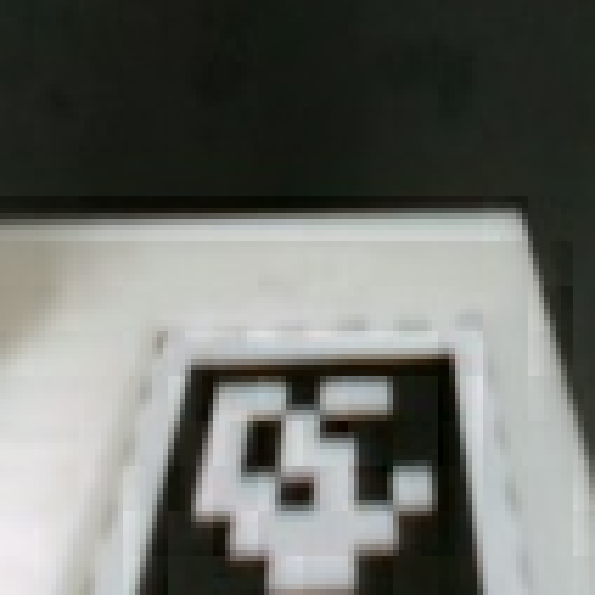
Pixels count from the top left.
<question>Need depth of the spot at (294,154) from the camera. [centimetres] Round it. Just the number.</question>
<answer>14</answer>
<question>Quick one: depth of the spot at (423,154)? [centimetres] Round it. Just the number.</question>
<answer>13</answer>
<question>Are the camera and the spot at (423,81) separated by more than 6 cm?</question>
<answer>Yes</answer>
